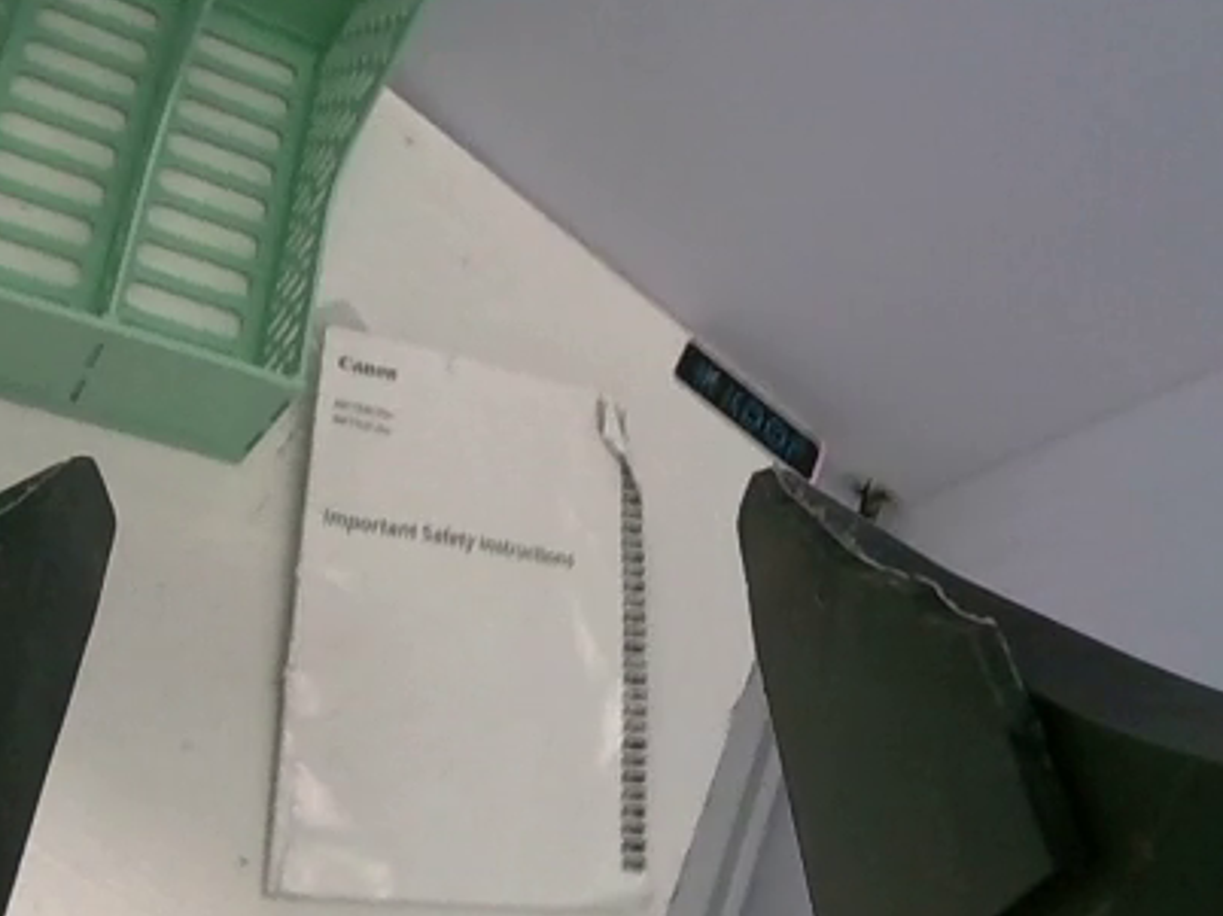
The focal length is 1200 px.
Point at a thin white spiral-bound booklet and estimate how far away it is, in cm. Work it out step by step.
Position in the image: (460, 762)
Opposite edges: (456, 901), (481, 366)
Span in the image = √((481 − 456)² + (901 − 366)²) = 536 px
Real span ≈ 25.2 cm
Depth = focal length × real span / span in the image = 1200 × 25.2 / 536 = 56.4 cm
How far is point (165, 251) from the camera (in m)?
0.588
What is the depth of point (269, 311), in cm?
58.5
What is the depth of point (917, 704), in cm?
9.3
